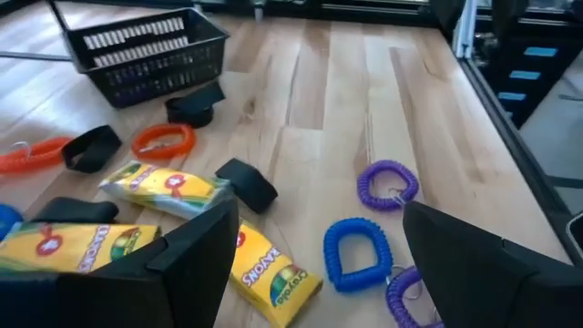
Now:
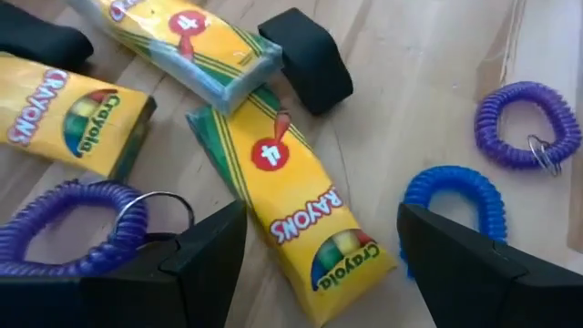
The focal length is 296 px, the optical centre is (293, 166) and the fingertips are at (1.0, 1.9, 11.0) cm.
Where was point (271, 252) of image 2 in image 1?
[248, 300]
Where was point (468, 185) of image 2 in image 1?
[360, 227]
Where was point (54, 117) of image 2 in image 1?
[104, 251]
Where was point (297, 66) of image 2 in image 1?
[240, 187]
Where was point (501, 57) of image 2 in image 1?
[365, 151]
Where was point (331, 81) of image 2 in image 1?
[262, 192]
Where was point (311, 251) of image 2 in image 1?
[268, 284]
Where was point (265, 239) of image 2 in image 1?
[241, 289]
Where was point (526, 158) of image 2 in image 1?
[390, 203]
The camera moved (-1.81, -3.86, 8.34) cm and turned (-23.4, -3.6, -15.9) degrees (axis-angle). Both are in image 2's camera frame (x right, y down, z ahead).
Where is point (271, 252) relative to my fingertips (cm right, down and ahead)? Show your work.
Match in image 1: (248, 300)
Lens distortion: small
Without the rotation = (248, 300) rotated by (23.4, 3.6, 15.9) degrees = (254, 159)
Parallax in y = 159 - 252 = -93 px
Pixels from centre = 159 - 166 = -7 px
Depth = (focal length * move down - pixels from centre * move ahead) / parallax = (296 * (-3.86) - (-7) * 8.34) / (-93) = (-1142.56 - (-58.38)) / (-93) = -1084.18 / (-93) = 11.7 cm
Right of the camera = (x - centre x) * depth / focal length = (271 - 293) * 11.7 / 296 = -0.9 cm
Down from the camera = (y - centre y) * depth / focal length = (252 - 166) * 11.7 / 296 = 3.4 cm
Offset = (right, down, depth) - fingertips = (-0.9, 3.4, 11.7) - (1.0, 1.9, 11.0) = (-1.9, 1.5, 0.7) cm
Would the fingertips close on that exact spot? maybe
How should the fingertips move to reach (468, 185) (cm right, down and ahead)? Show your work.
Match in image 1: (360, 227)
Lens distortion: small
Without the rotation = (360, 227) rotated by (23.4, 3.6, 15.9) degrees = (376, 125)
Parallax in x = 376 - 468 = -92 px
Pixels from centre = 376 - 293 = 83 px
Depth = (focal length * move right - pixels from centre * move ahead) / parallax = (296 * (-1.81) - 83 * 8.34) / (-92) = (-535.76 - 692.22) / (-92) = -1227.98 / (-92) = 13.3 cm
Right of the camera = (x - centre x) * depth / focal length = (468 - 293) * 13.3 / 296 = 7.9 cm
Down from the camera = (y - centre y) * depth / focal length = (185 - 166) * 13.3 / 296 = 0.9 cm
Offset = (right, down, depth) - fingertips = (7.9, 0.9, 13.3) - (1.0, 1.9, 11.0) = (6.9, -1.0, 2.3) cm
Would the fingertips close on that exact spot? no
